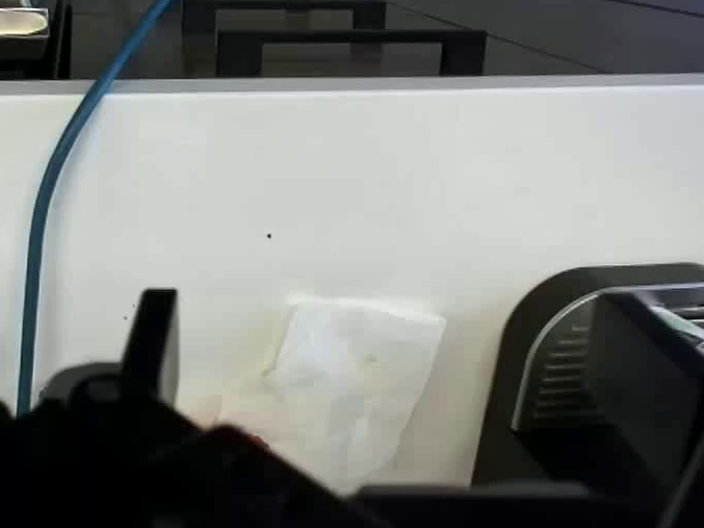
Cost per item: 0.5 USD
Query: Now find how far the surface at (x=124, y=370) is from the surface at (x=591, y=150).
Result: 498 mm
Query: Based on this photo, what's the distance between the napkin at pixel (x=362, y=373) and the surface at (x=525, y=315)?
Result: 129 mm
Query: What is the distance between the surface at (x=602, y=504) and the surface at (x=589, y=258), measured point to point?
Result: 521 mm
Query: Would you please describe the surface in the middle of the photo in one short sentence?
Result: It is a smooth, plain white surface, like a tabletop.
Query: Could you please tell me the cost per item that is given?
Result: The cost per item is 0.5 USD.
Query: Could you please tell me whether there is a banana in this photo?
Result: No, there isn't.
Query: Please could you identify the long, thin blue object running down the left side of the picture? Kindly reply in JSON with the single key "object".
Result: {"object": "cable"}
